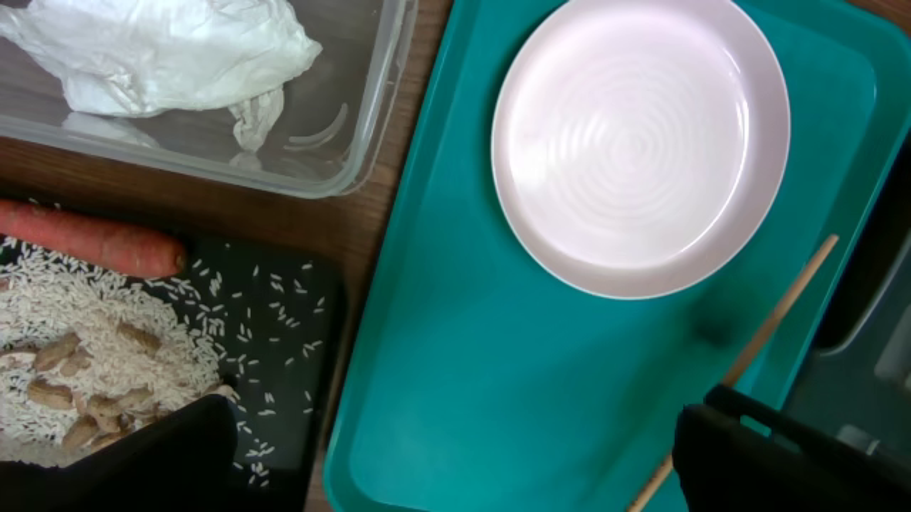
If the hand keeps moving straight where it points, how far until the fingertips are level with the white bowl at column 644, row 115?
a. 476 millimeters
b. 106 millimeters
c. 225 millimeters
c
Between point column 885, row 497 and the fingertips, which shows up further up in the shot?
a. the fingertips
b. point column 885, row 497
a
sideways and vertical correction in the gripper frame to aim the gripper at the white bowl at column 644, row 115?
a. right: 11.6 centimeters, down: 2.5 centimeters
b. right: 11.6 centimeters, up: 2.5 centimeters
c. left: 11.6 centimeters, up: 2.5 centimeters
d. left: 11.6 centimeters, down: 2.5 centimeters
b
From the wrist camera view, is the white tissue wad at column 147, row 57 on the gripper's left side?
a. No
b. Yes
b
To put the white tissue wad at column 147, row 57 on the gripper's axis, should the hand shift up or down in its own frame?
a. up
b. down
a
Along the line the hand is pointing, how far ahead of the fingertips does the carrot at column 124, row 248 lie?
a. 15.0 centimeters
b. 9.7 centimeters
a
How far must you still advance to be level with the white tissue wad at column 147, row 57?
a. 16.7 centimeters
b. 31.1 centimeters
a
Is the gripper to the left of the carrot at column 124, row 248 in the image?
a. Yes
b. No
b
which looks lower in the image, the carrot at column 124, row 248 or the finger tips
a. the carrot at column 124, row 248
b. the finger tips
b
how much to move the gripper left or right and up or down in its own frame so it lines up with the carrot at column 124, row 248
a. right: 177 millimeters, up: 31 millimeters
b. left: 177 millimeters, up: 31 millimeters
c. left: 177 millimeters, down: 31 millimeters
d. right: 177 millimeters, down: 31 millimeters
c
